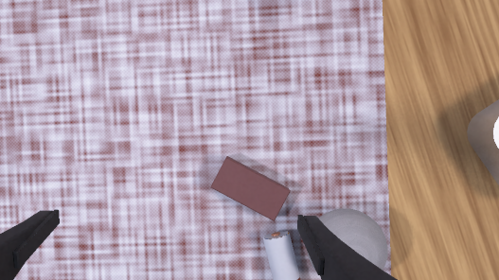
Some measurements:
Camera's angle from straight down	1 deg
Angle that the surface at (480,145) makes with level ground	90 deg
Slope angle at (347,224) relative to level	49 deg
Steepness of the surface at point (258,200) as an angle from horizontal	0 deg
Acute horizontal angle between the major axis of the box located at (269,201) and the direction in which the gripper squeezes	27 deg
